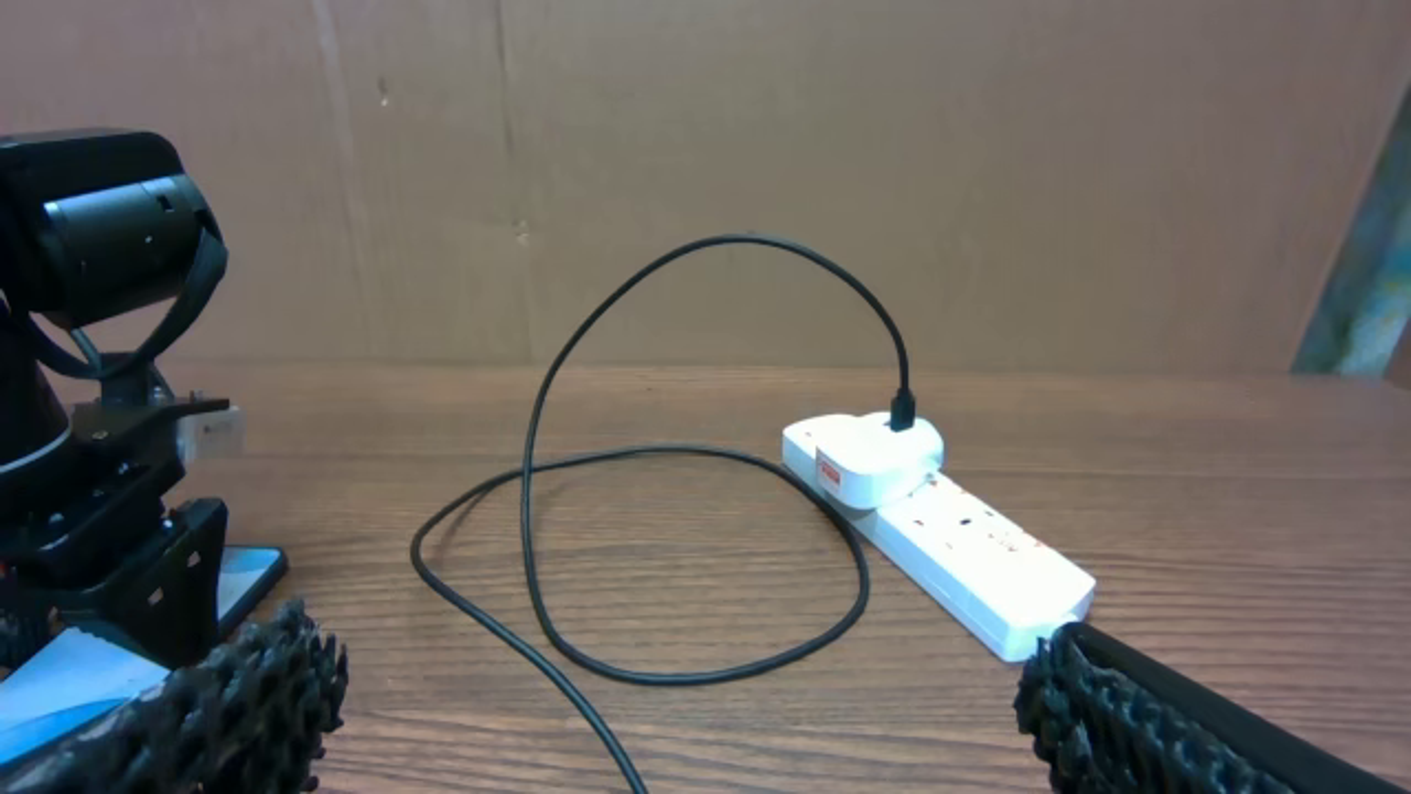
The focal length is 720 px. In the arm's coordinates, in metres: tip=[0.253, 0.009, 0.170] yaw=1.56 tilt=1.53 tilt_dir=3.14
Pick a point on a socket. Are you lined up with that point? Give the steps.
Socket: pixel (968, 541)
Where the gripper would land if lowered vertically: below the image
Gap right in the image: about 0.136 m
Gap up in the image: about 0.227 m
Image right, in the arm's axes = (cos(yaw), sin(yaw)) = (cos(1.56), sin(1.56)) = (0.011, 1.000)
Image up, in the arm's axes = (-sin(yaw), cos(yaw)) = (-1.000, 0.011)
Move = gap right * image right + gap up * image up = 0.136 * (0.011, 1.000) + 0.227 * (-1.000, 0.011) = (-0.226, 0.138) m
New position = tip + move = (0.253, 0.009) + (-0.226, 0.138) = (0.027, 0.147) m
Length of the move = sqrt((-0.226)^2 + 0.138^2) = 0.265 m
Lined up (within 0.02 m)? 0.265 >= 0.02, so no
